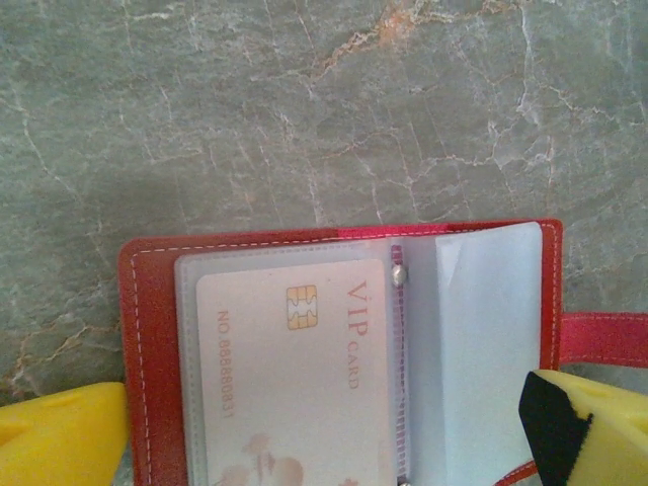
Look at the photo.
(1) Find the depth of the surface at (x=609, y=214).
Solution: 18.2 cm
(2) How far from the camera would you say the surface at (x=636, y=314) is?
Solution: 15.0 cm
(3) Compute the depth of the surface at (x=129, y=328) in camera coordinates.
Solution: 9.6 cm
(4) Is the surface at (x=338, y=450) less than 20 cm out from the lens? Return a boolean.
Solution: true
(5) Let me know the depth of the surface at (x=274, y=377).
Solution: 10.3 cm
